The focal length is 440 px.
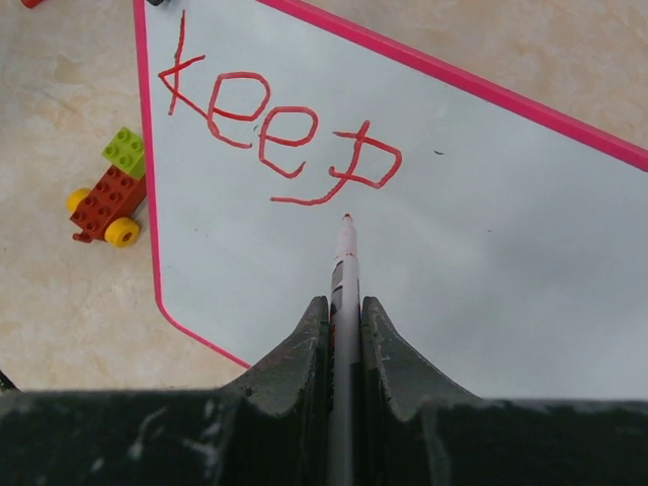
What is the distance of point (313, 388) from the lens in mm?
75

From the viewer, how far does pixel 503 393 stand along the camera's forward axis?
0.822 feet

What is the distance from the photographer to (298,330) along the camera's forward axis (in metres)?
0.106

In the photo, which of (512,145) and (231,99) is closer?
(512,145)

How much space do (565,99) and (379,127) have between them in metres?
0.291

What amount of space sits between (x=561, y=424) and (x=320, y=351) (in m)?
0.065

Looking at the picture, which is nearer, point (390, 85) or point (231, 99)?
point (390, 85)

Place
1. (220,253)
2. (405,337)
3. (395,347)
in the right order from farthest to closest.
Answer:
1. (220,253)
2. (405,337)
3. (395,347)

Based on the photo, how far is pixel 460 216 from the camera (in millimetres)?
200

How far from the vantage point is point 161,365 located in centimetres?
40.4

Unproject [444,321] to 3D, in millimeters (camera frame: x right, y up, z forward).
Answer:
(68, -44, 242)

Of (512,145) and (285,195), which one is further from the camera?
(285,195)

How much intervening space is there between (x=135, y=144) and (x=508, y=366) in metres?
0.339

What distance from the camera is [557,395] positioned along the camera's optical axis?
0.761 ft

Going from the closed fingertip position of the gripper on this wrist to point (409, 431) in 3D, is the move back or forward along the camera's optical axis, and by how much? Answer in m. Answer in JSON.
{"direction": "back", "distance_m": 0.118}

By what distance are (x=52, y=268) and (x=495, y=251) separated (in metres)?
0.409

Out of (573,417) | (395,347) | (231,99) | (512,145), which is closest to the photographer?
(573,417)

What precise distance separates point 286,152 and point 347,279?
0.104 metres

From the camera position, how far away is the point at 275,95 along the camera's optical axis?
0.211m

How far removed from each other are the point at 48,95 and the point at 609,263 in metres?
0.515

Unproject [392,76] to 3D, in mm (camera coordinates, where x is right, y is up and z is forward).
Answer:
(28, 69, 179)

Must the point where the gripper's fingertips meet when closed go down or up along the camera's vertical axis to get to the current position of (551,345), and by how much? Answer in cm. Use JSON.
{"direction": "down", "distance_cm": 3.2}

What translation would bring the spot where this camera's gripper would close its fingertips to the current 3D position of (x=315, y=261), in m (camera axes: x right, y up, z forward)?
(-0.014, 0.010, 0.114)

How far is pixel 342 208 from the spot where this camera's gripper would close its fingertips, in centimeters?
9.1

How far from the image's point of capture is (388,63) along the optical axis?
6.97 inches

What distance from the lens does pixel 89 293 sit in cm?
42.4

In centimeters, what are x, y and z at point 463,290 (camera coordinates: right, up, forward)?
(7.3, -2.5, 22.3)
